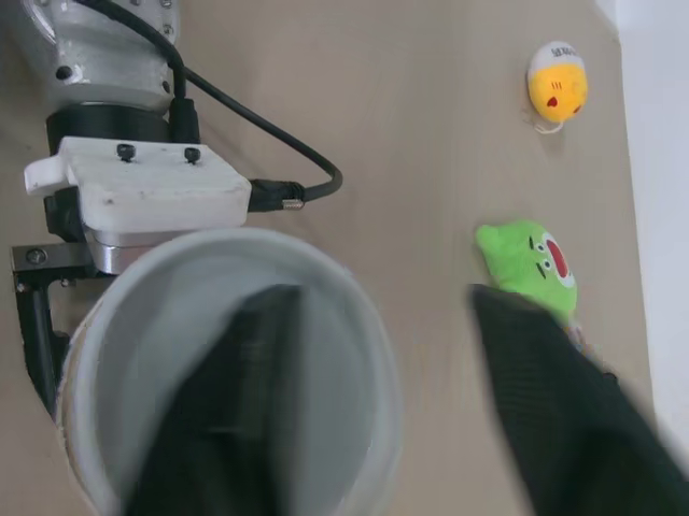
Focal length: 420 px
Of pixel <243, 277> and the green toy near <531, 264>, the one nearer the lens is pixel <243, 277>.
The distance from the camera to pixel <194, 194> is 127 millimetres.
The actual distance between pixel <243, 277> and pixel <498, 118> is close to 420 millimetres.
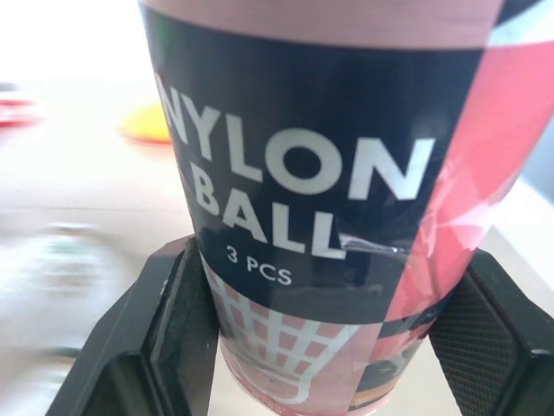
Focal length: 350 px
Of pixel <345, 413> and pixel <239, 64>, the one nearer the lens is pixel <239, 64>.
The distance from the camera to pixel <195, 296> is 66 millimetres.
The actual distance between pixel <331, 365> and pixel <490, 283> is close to 34 millimetres.
